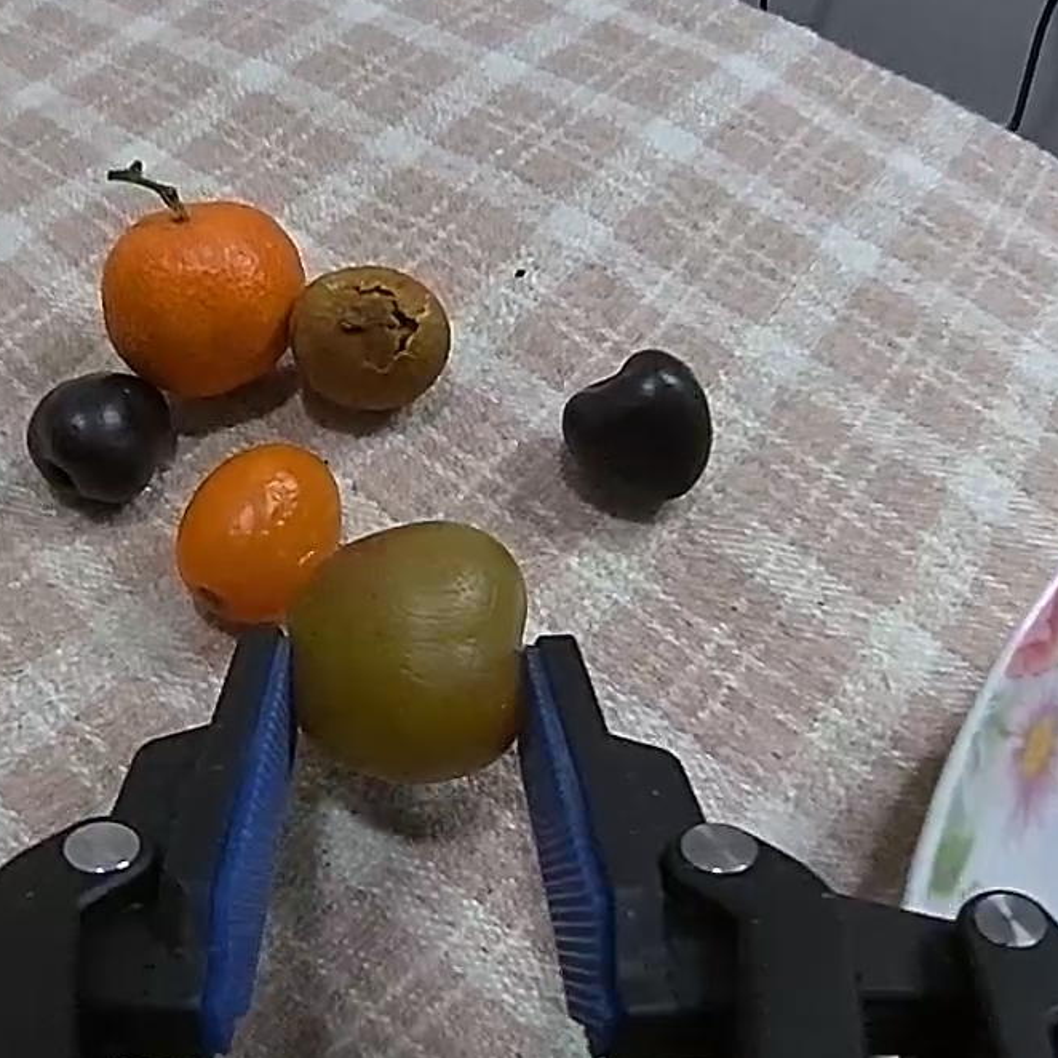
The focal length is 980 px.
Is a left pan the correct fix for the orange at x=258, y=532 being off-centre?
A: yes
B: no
A
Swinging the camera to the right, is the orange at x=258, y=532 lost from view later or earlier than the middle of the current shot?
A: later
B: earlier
B
